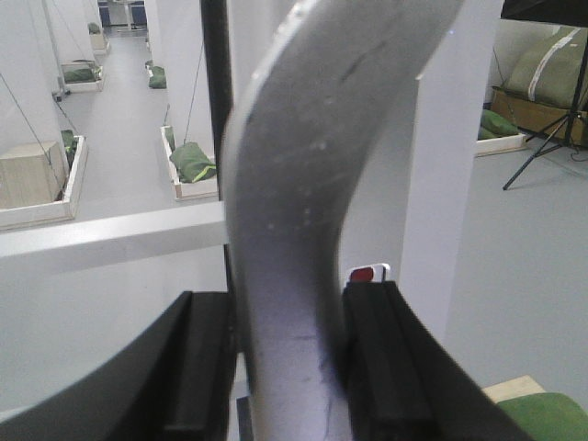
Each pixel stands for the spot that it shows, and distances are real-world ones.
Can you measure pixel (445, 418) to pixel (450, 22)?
About 6.6 cm apart.
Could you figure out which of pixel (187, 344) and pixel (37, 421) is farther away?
I'd go with pixel (187, 344).
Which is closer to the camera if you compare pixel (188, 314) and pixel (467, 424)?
Pixel (467, 424) is nearer the lens.
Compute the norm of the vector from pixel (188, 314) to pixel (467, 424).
5.6 cm
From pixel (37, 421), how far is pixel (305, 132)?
Close to 5.7 cm.
